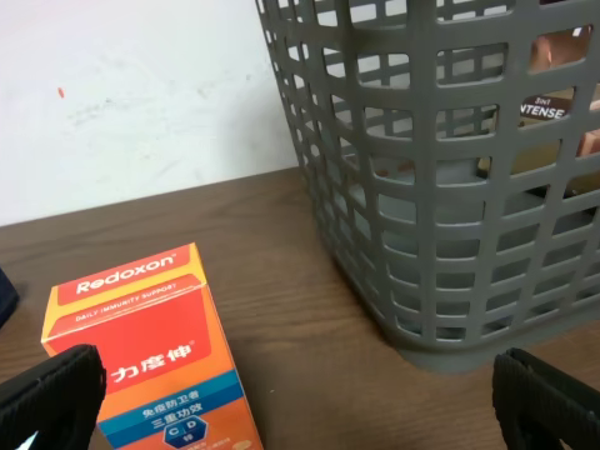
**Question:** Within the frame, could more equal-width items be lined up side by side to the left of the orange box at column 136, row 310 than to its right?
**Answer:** no

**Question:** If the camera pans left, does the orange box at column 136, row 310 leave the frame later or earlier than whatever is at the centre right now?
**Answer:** later

